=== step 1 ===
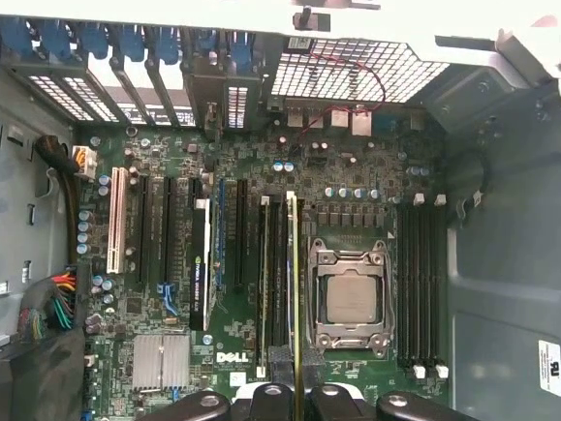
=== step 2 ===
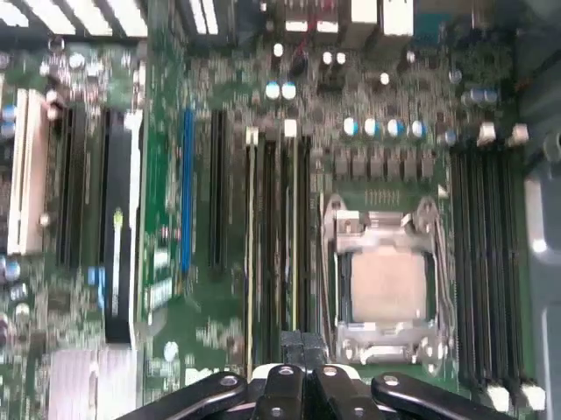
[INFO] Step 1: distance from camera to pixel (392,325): 13.2 inches
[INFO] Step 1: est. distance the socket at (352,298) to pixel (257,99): 7.1 inches
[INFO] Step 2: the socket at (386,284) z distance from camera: 7.7 inches
